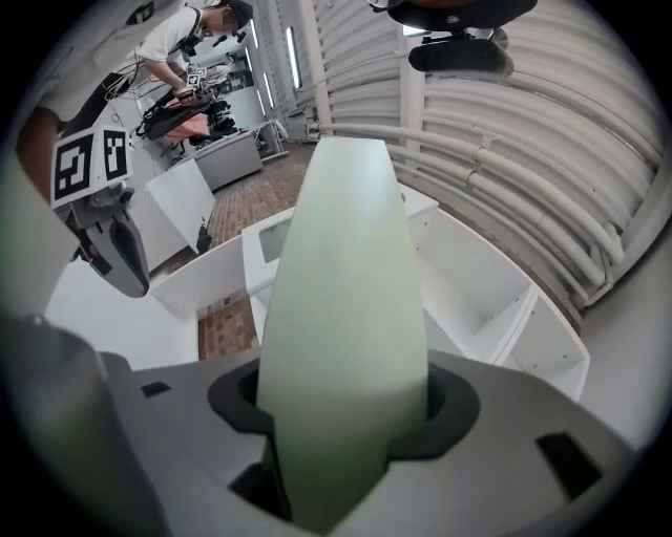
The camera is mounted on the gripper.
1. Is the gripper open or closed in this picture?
I can't tell for sure
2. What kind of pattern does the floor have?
Reddish-brown bricks
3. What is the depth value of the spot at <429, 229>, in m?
0.561 m
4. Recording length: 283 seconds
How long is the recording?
The recording is 283 seconds long.
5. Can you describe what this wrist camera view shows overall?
A long pale green object that narrows toward its far end stretches away from the camera, in front of white open furniture. Behind it is a room with a brick floor, white pipes along a ribbed white wall, and a person in a white shirt working at the upper left. Another device with black-and-white square markers is at the left.
